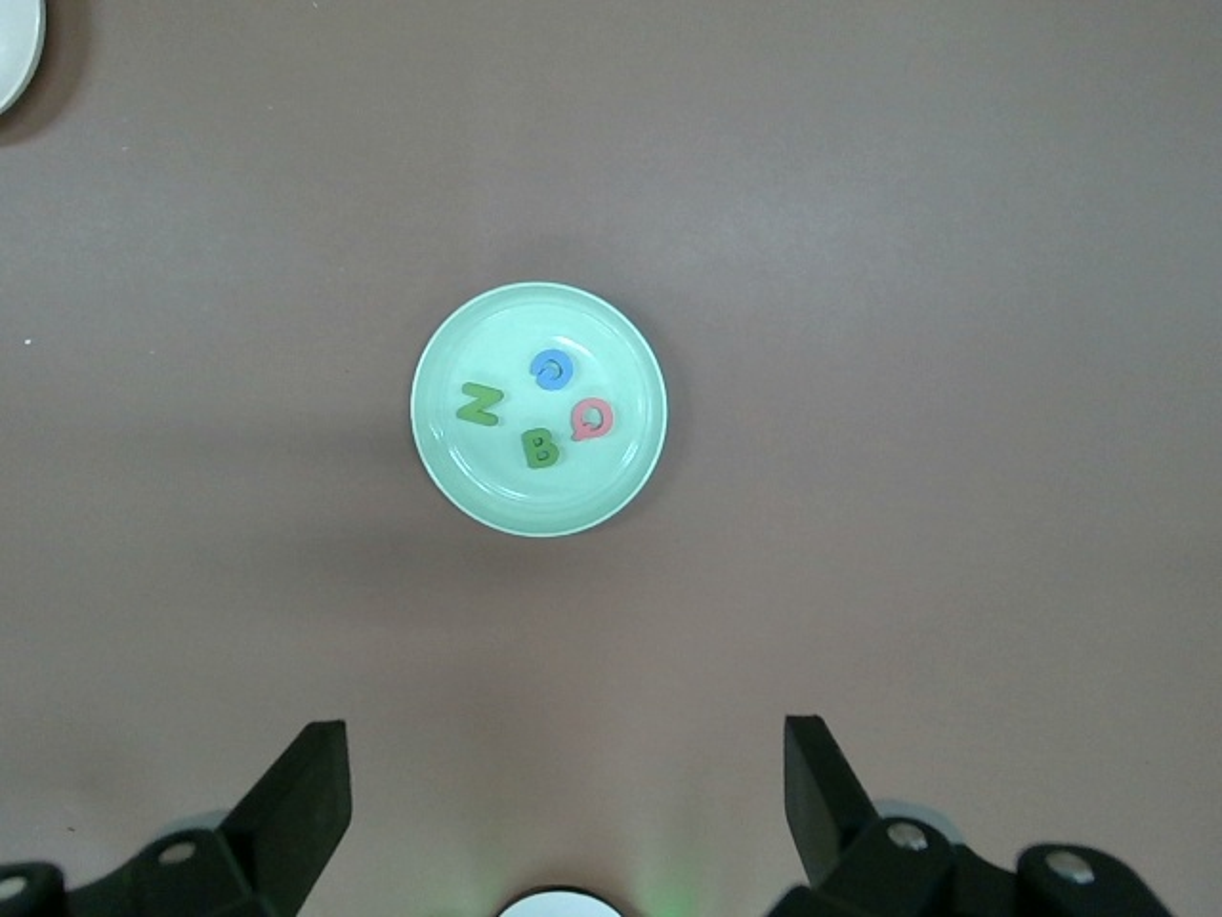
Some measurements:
(1) Not the length, the width: how wide is the pale green plate at (x=497, y=486)? No need to be exact.
Solution: ~198 millimetres
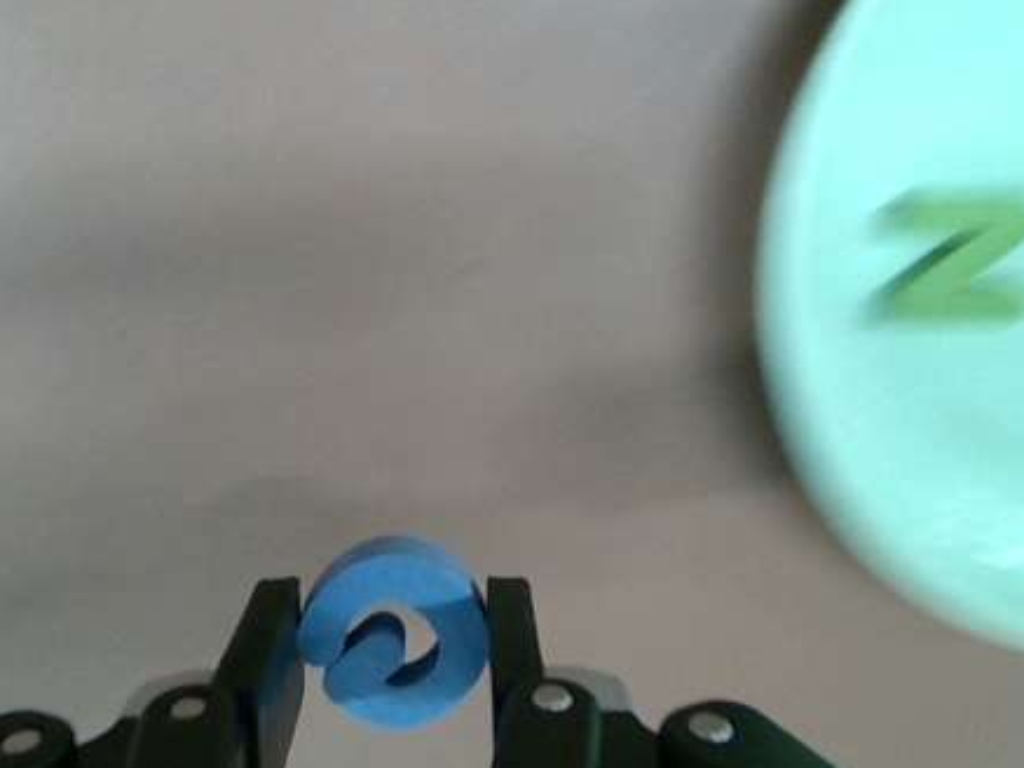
(2) Not the length, the width: how wide is the round blue letter at (x=380, y=586)? No need to be exact.
Solution: ~31 millimetres
